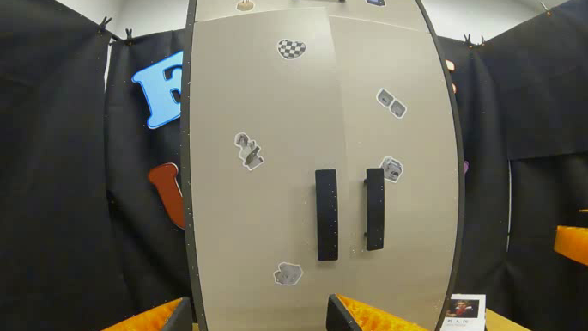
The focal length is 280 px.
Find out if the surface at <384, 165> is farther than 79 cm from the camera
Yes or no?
No
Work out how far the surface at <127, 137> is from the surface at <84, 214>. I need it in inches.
Approx. 15.7 in
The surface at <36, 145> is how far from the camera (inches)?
Approx. 23.0 in
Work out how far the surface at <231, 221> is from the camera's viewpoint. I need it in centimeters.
Approx. 43.8 cm
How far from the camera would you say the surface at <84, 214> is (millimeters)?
Approx. 787 mm
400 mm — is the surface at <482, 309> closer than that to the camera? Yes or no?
No
